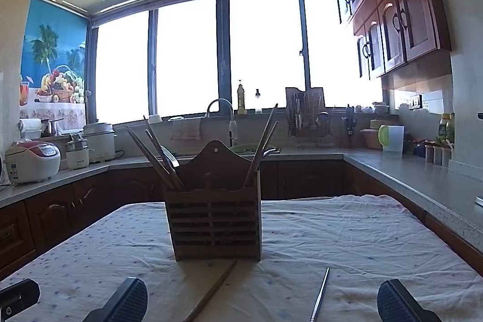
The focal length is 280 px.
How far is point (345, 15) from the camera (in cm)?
156.2
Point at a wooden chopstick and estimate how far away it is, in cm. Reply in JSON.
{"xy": [198, 308], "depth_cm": 30.3}
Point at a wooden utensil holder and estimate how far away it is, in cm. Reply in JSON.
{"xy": [215, 223], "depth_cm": 41.9}
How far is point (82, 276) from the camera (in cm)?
36.4
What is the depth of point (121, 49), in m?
2.08
